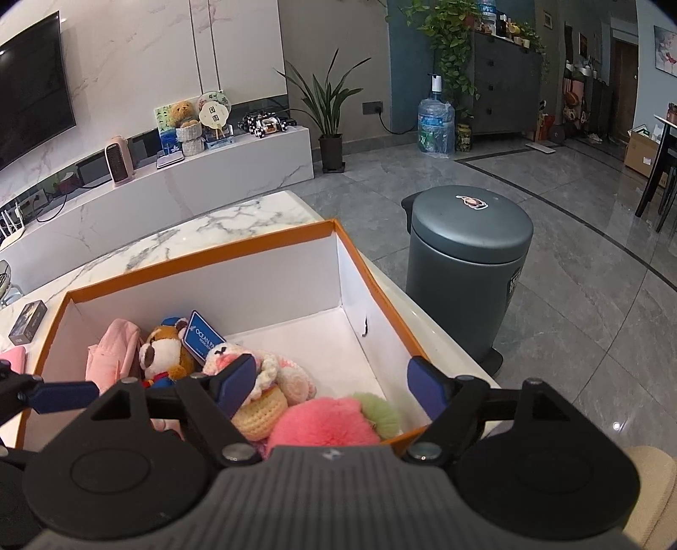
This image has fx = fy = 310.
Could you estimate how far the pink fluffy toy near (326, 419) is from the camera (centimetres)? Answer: 18.4cm
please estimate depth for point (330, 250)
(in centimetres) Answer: 29.6cm
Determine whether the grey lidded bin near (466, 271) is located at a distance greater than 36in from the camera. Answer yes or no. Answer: No
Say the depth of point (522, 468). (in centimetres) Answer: 4.5cm
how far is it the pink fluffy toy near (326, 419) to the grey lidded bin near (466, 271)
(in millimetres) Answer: 393mm
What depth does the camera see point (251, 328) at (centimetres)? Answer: 32.2cm
